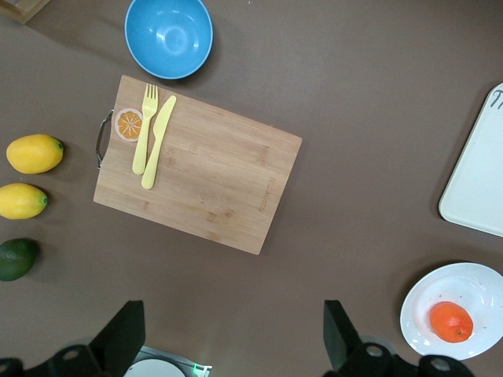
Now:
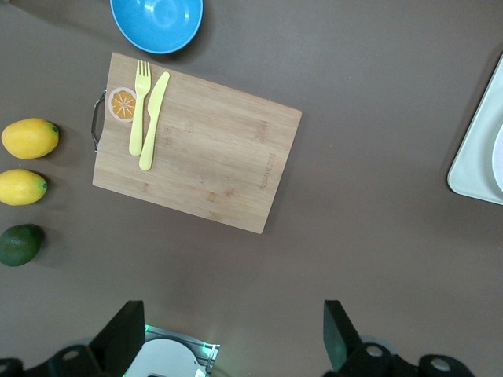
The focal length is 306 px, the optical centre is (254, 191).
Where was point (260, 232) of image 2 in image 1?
[257, 253]
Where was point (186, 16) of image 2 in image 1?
[196, 45]
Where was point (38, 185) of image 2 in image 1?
[39, 200]
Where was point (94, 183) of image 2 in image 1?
[95, 199]
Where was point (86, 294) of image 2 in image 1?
[79, 312]
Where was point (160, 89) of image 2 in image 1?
[167, 111]
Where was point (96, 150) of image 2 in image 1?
[99, 167]
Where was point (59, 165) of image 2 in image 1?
[61, 181]
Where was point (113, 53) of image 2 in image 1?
[123, 76]
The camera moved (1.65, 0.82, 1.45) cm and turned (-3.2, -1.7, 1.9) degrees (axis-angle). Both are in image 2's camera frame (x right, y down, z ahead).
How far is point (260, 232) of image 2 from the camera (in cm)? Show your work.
Same point in image 1: (257, 253)
Lens distortion: small
Without the rotation = (257, 253) rotated by (3.2, 1.7, -1.9) degrees = (268, 235)
Parallax in x = 268 - 260 = 8 px, too small to triangulate
Depth by eye ≈ 58.4 cm
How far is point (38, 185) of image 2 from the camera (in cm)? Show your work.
Same point in image 1: (39, 200)
Lens distortion: small
Without the rotation = (39, 200) rotated by (3.2, 1.7, -1.9) degrees = (53, 190)
Parallax in x = 53 - 38 = 15 px
Pixels from centre = 53 - 254 = -201 px
Depth = (focal length * move right - pixels from centre * move ahead) / parallax = (306 * 1.65 - (-201) * 1.45) / 15 = (504.9 - (-291.45)) / 15 = 796.35 / 15 = 53.1 cm
